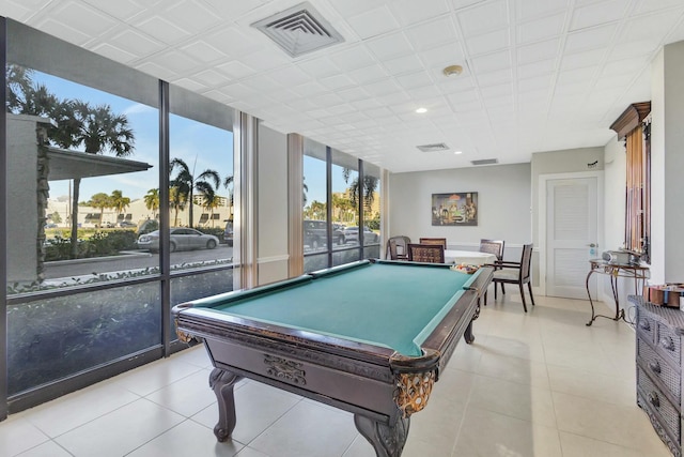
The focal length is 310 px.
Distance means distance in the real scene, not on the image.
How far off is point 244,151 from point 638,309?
13.0ft

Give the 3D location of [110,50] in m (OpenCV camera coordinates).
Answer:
(-1.75, -1.34, 2.34)

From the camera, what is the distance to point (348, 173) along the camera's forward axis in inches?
261

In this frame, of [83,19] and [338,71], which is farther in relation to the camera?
[338,71]

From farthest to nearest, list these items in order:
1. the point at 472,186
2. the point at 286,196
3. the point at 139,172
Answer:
the point at 472,186, the point at 286,196, the point at 139,172

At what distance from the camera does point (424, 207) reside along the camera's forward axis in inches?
302

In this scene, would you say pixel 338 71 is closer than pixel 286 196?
Yes

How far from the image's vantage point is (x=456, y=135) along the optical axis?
4.58 meters

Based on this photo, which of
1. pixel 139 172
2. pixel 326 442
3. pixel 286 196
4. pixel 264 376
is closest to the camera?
pixel 264 376

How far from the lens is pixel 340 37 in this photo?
7.21ft

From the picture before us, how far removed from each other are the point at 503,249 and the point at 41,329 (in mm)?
6941

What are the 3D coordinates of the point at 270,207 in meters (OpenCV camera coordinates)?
(-0.97, -0.29, 4.23)

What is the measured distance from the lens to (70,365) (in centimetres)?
258

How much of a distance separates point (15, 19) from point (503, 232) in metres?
7.69

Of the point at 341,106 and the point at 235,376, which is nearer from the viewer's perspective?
the point at 235,376

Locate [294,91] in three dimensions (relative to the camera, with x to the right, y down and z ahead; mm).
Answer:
(-479, -1378, 3111)

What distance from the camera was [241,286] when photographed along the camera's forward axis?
12.3ft

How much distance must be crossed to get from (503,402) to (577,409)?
49 centimetres

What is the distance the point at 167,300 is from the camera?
3.18 meters

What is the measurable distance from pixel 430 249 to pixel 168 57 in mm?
4020

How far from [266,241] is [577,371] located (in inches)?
141

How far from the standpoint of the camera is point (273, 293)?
2.24 metres

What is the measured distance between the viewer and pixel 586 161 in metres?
5.23
